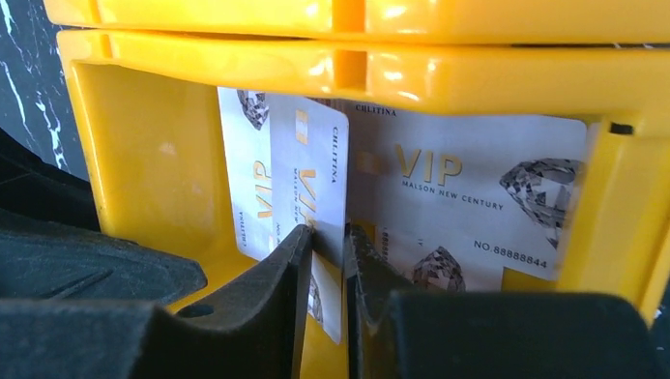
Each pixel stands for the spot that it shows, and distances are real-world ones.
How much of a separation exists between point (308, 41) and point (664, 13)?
0.199ft

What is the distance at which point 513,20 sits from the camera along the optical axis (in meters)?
0.065

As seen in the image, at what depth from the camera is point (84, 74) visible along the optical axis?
0.140 metres

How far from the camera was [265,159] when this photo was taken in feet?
0.536

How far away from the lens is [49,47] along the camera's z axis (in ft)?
0.962

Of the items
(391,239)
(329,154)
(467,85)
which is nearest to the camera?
(467,85)

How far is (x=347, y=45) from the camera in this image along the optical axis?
3.00 inches

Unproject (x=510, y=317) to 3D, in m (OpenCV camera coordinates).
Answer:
(0.014, 0.010, 0.032)

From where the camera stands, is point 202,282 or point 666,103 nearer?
point 666,103

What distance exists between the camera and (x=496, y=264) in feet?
0.439

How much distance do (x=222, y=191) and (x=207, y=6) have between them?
10.9 cm

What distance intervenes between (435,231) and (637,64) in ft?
0.282

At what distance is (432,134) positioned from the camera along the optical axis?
0.449 feet

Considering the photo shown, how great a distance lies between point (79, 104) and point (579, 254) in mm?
161

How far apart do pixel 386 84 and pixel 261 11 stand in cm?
3.1

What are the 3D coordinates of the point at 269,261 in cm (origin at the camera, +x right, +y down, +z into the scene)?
(-1.6, 1.8, 10.6)

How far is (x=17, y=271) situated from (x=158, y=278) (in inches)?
1.80

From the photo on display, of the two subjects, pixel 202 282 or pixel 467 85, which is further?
pixel 202 282

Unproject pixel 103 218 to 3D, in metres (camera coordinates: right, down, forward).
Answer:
(-0.088, 0.011, 0.163)

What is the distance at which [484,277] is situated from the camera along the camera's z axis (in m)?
0.138

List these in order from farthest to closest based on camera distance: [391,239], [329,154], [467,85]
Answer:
1. [391,239]
2. [329,154]
3. [467,85]

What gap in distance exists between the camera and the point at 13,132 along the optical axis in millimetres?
373

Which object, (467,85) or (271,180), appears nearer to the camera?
(467,85)
